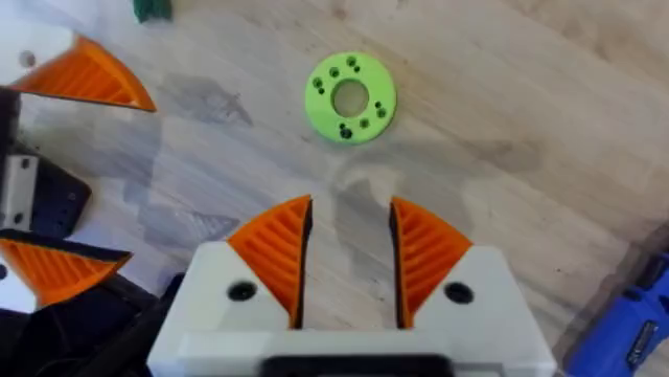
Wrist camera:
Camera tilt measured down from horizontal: 81°
